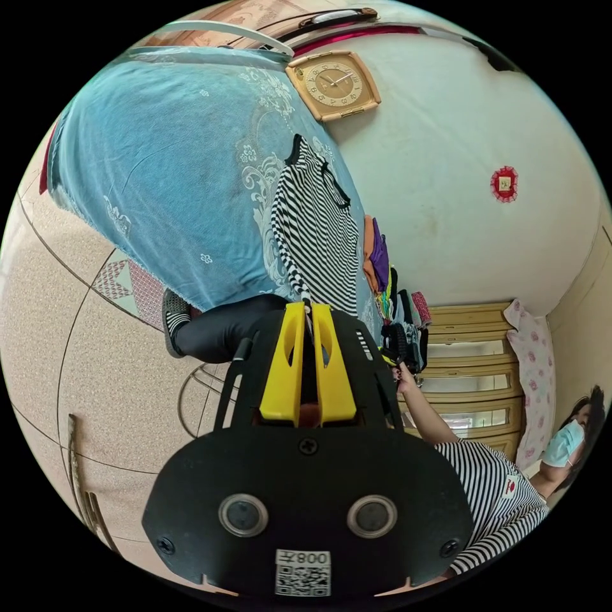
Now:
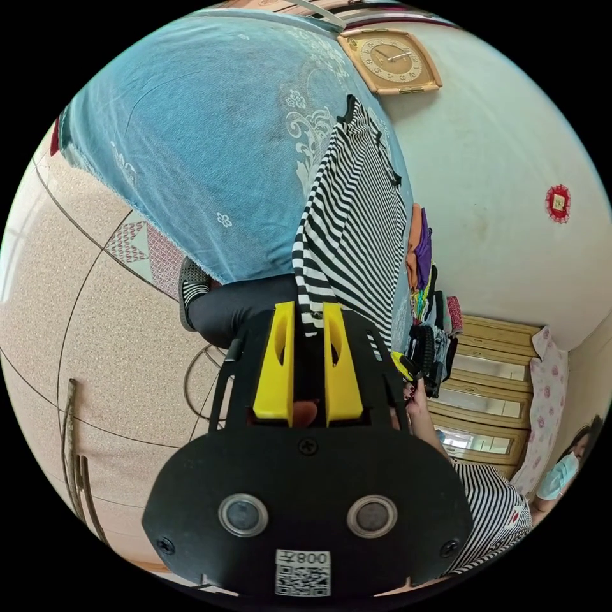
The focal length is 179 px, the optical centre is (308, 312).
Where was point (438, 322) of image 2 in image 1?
[407, 318]
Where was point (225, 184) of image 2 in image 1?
[205, 234]
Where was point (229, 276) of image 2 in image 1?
[208, 304]
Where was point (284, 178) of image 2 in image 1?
[245, 224]
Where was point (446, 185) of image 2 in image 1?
[392, 193]
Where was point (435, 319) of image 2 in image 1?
[404, 316]
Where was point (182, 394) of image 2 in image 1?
[177, 420]
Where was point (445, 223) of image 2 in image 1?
[396, 228]
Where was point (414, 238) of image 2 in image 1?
[368, 246]
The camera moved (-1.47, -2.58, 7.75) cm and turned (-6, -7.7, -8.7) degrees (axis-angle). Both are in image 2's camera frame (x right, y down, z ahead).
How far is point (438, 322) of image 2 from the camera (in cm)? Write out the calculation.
In image 1: (407, 318)
Lens distortion: too large to triangulate
Estimated depth ≈ 109.4 cm
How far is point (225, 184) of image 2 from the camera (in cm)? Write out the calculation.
In image 1: (205, 234)
Lens distortion: too large to triangulate
Estimated depth ≈ 13.3 cm
